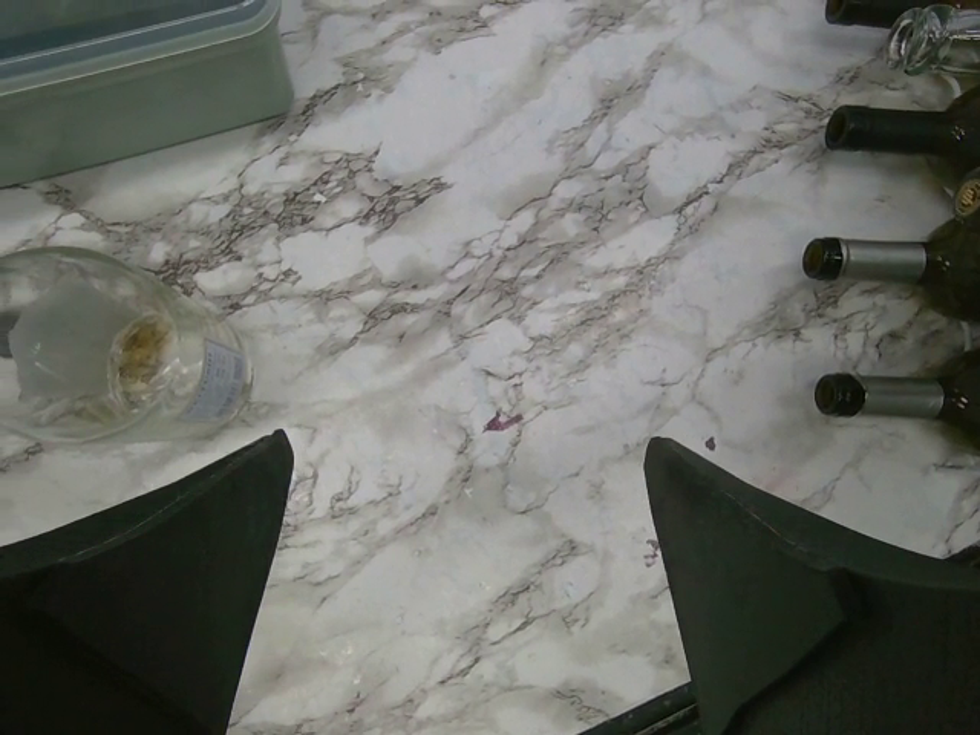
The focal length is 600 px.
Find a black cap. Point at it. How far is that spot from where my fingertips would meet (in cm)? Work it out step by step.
Where the fingertips would meet: pixel (467, 451), depth ≈ 14.9 cm
Black cap: pixel (838, 394), depth ≈ 37.6 cm
Ahead = object depth - fingertip depth = 37.6 - 14.9 = 22.7 cm
Right of the fingertips ≈ 22.3 cm
Down from the fingertips ≈ -0.7 cm
Straight-line distance = √(ahead² + right² + down²) = √(22.7² + 22.3² + (-0.7)²) = 31.8 cm
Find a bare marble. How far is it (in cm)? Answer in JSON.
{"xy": [501, 261], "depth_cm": 41.9}
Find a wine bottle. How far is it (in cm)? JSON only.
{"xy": [940, 264], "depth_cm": 38.4}
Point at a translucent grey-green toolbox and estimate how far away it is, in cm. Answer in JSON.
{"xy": [107, 80], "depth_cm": 31.2}
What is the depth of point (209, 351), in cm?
31.5
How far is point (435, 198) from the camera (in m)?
0.420
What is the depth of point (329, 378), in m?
0.400
